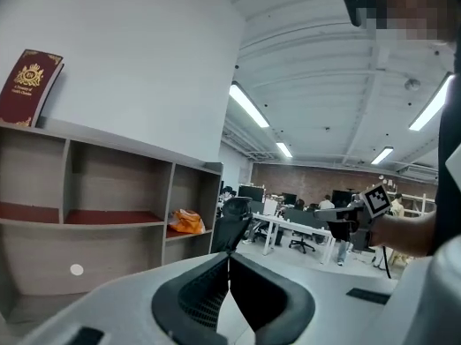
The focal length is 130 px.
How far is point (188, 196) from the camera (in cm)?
66.2
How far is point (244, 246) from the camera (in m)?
2.743
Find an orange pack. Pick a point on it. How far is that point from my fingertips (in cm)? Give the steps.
Where the fingertips would meet: at (236, 248), depth ≈ 11.0 cm
Orange pack: at (185, 221), depth ≈ 53.1 cm
Ahead = object depth − fingertip depth = 53.1 − 11.0 = 42.1 cm
Right of the fingertips ≈ -18.2 cm
Down from the fingertips ≈ 9.2 cm
Straight-line distance = √(ahead² + right² + down²) = √(42.1² + (-18.2)² + 9.2²) = 46.8 cm
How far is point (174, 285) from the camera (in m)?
0.061
